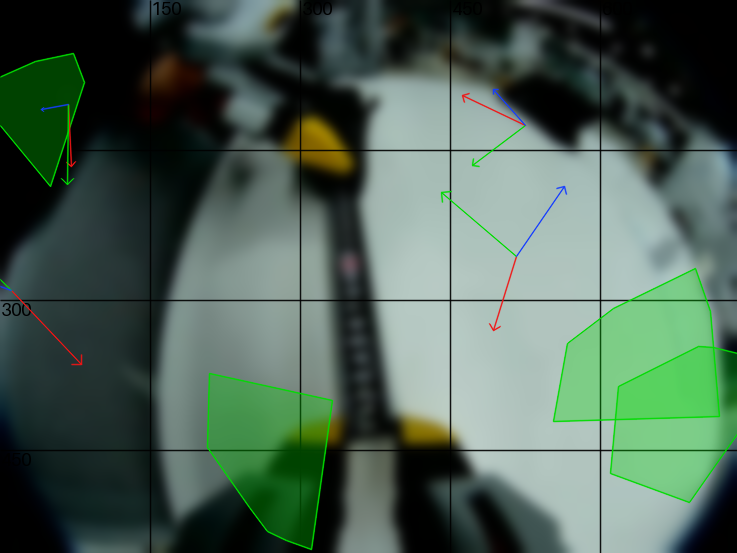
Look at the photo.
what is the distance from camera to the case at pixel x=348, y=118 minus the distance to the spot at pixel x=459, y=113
Around -148 millimetres
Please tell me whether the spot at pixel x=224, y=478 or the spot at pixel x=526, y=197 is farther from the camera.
The spot at pixel x=526, y=197
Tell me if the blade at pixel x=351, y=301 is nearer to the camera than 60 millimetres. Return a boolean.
False
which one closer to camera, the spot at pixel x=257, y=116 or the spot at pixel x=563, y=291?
The spot at pixel x=257, y=116
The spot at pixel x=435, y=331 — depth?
Around 146 millimetres
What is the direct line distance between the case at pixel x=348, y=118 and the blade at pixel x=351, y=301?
Around 146 millimetres
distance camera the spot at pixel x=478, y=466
Around 102 millimetres
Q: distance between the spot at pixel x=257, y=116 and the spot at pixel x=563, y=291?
Around 261 millimetres
